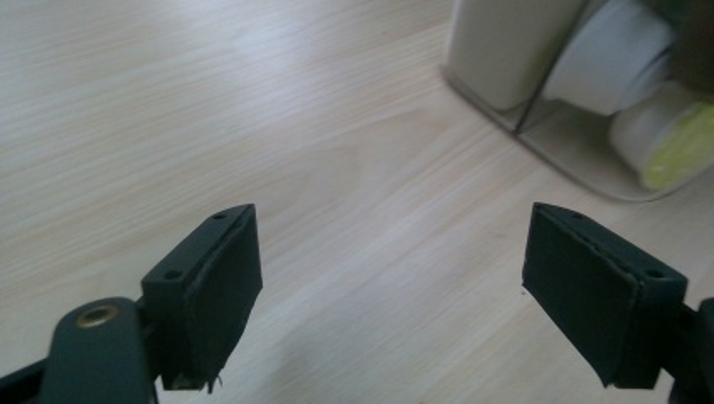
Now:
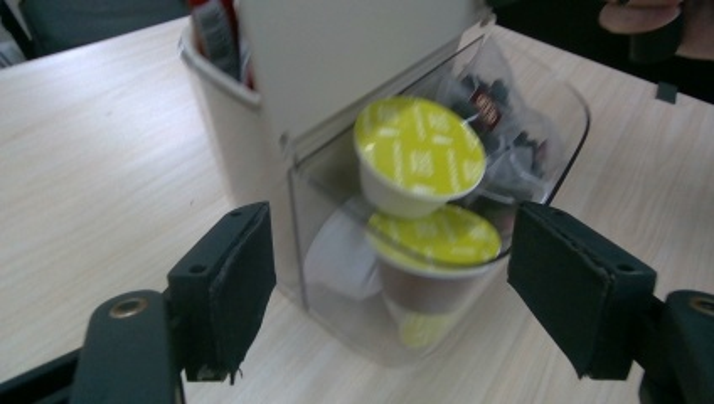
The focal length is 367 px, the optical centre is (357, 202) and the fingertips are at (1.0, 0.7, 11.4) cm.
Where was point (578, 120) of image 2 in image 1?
out of view
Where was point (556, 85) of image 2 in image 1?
out of view
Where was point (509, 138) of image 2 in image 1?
out of view
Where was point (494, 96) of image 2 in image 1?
out of view
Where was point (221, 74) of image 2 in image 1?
out of view
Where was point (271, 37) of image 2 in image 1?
out of view
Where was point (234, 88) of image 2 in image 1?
out of view
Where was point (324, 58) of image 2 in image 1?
out of view
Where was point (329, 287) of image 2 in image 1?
[569, 102]
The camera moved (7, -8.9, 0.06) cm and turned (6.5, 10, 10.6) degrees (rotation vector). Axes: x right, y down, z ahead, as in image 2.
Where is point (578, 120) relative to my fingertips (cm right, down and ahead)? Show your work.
In image 1: out of view, so can't triangulate
Depth ≈ 18.5 cm
Right of the camera ≈ 11.3 cm
Down from the camera ≈ -4.2 cm
From the fingertips = (right, down, depth) − fingertips = (11.3, -4.2, 18.5) − (1.0, 0.7, 11.4) = (10.3, -4.9, 7.1) cm
Between the fingers? no
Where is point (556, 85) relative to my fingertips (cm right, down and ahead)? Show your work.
In image 1: out of view, so can't triangulate
Depth ≈ 20.0 cm
Right of the camera ≈ 11.0 cm
Down from the camera ≈ -6.5 cm
From the fingertips = (right, down, depth) − fingertips = (11.0, -6.5, 20.0) − (1.0, 0.7, 11.4) = (10.0, -7.2, 8.6) cm
Between the fingers? no
